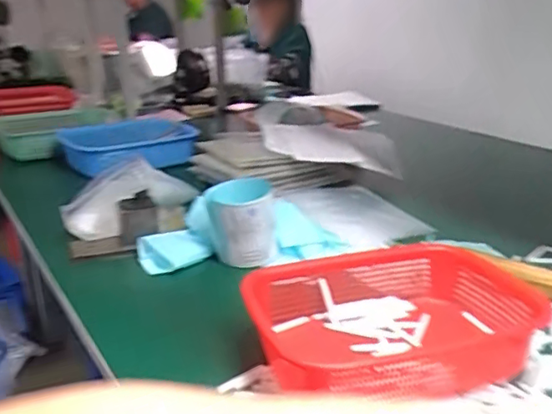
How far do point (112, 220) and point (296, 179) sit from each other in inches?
15.07

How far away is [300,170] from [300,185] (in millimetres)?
34

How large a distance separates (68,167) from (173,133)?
0.251m

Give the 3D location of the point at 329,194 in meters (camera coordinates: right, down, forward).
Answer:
(0.105, -0.025, 1.088)

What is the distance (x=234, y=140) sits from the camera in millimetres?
1150

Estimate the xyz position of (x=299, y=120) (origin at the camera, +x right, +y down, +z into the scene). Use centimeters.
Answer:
(5.4, -19.9, 127.6)

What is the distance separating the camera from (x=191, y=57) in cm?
174.0

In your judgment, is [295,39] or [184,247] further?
[295,39]

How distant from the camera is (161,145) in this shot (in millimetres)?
1212

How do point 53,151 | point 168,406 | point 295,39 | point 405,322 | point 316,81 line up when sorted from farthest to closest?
point 316,81
point 295,39
point 53,151
point 405,322
point 168,406

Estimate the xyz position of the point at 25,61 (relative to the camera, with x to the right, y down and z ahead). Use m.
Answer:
(-1.048, -0.610, 2.323)

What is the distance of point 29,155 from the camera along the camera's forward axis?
125.1 centimetres

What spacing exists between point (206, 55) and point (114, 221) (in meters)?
1.031

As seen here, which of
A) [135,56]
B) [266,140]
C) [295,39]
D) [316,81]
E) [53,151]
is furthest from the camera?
[316,81]

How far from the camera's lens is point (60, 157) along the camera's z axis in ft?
4.081

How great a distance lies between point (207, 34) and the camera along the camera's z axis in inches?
66.34

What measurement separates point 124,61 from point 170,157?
0.792 m

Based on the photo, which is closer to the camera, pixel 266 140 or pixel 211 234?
pixel 211 234

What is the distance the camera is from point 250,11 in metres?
1.987

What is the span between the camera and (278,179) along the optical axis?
1064mm

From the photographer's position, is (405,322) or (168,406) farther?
(405,322)

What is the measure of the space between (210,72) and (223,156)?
672 millimetres

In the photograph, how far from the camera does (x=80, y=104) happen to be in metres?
1.432
